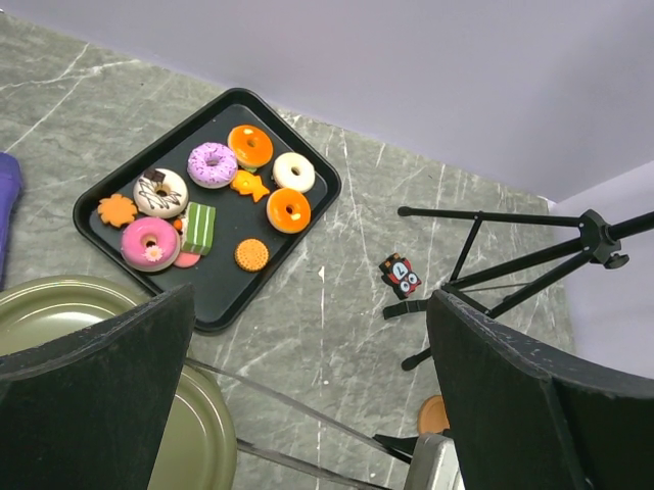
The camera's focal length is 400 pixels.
In the direction the fingers point, how far is the pink donut @ (150, 240) ahead of the jaws? Roughly is fine. Tell me briefly.
24 cm forward.

What is the lateral distance, with direction, from the gripper tips to the black tray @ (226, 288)? Roughly is fine. Tell me briefly.
About 13 cm to the left, I think.

My fingers vs the pink donut @ (150, 240): how far apart, left to right? Roughly is fine. Tell me briefly.
Probably 21 cm to the left.

